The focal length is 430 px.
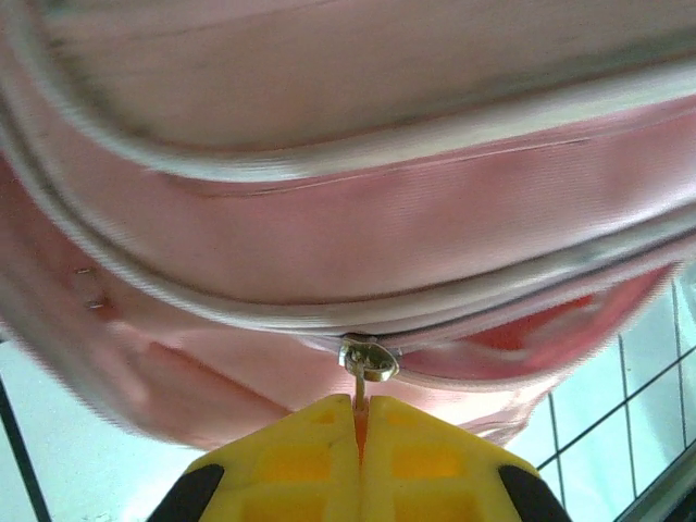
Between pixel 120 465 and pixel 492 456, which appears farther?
pixel 120 465

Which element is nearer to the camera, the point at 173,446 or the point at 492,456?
the point at 492,456

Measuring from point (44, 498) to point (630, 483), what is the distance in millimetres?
444

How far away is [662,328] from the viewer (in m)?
0.400

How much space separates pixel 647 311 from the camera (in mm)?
385

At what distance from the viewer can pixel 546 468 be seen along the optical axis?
32.0 cm

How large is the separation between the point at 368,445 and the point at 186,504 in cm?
2.9

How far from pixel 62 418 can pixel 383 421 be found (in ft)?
0.483

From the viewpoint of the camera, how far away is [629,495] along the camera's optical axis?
1.252 ft

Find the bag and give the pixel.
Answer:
(348, 218)

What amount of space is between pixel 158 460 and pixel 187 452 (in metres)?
0.012

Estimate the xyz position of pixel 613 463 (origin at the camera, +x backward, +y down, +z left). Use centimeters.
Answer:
(-36.7, 17.3, -23.1)

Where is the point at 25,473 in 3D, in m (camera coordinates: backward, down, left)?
(-0.159, 0.078, 0.120)

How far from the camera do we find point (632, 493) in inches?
15.15

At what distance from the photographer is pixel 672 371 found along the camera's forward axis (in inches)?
16.33

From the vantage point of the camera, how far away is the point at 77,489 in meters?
0.168

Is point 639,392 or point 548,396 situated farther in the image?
point 639,392

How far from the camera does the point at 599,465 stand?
35.7 centimetres
